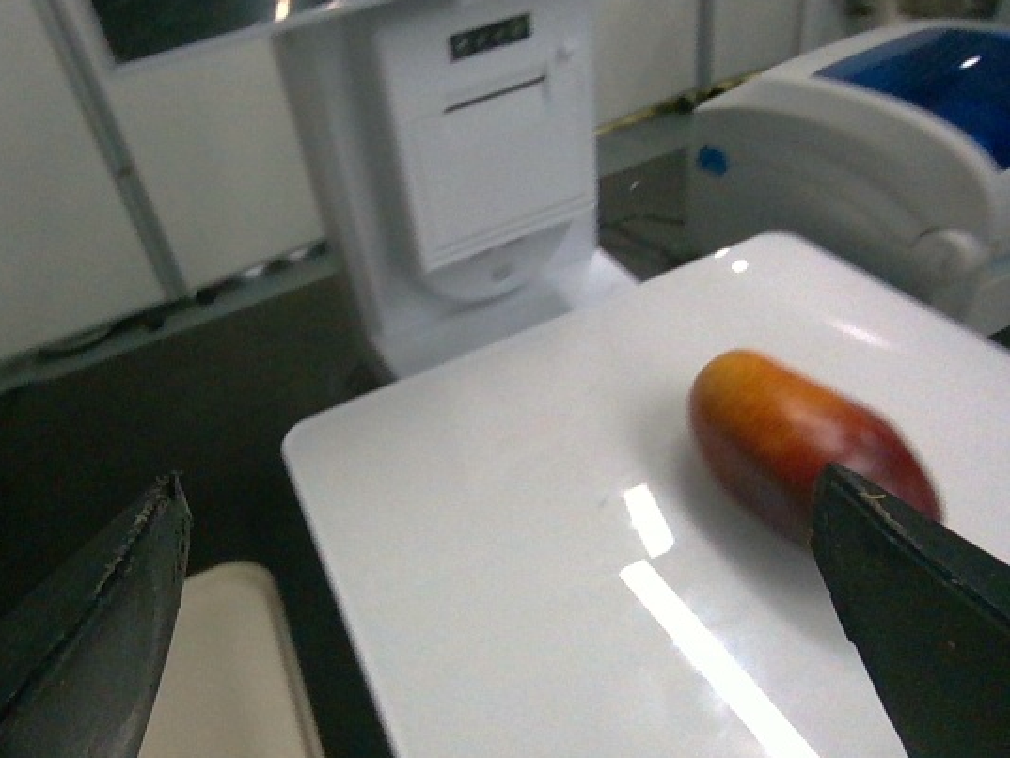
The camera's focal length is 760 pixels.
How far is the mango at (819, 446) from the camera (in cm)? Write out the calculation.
True size ≈ 6.2 cm
Endpoints: (777, 530), (845, 396)
Apparent size = √((845 - 777)² + (530 - 396)²) = 150 px
Depth = focal length · true size / apparent size = 760 · 6.2 / 150 = 31.4 cm
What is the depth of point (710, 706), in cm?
27.6
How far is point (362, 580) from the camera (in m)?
0.34
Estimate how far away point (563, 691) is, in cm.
29.2
